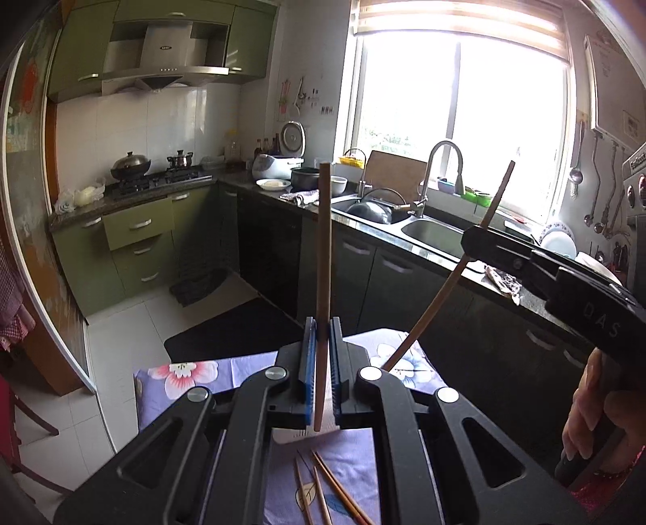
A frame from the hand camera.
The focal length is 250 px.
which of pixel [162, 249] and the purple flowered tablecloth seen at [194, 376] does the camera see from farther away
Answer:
That's pixel [162, 249].
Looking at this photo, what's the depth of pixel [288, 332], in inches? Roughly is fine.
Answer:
Estimated at 59 in.
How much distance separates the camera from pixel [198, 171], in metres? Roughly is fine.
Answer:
About 1.70 m.
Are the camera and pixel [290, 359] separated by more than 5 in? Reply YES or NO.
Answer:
NO
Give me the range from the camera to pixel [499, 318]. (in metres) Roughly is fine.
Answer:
It's about 0.66 m away.
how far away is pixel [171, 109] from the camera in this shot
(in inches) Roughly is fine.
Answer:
Approximately 59 in.
